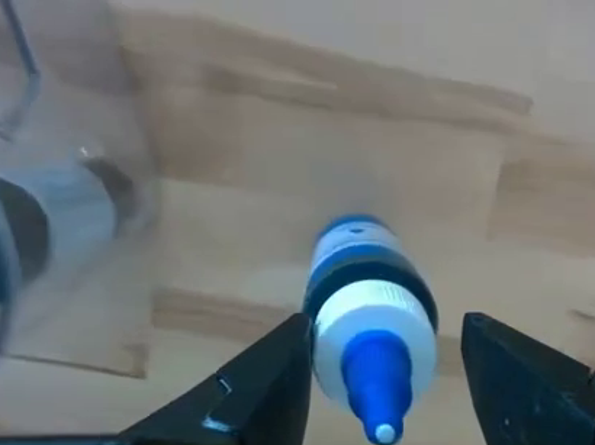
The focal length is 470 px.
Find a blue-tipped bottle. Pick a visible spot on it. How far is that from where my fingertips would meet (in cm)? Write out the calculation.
Where the fingertips would meet: pixel (399, 339), depth: about 10.9 cm
Blue-tipped bottle: pixel (370, 305), depth: about 9.6 cm
Forward = object depth - fingertip depth = 9.6 - 10.9 = -1.3 cm
Right of the fingertips: about -0.7 cm
Down from the fingertips: about -0.9 cm
Distance = sqrt(forward^2 + right^2 + down^2) = sqrt((-1.3)^2 + (-0.7)^2 + (-0.9)^2) = 1.7 cm
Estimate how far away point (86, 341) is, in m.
0.198
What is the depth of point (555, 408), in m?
0.068
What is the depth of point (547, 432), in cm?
7.0
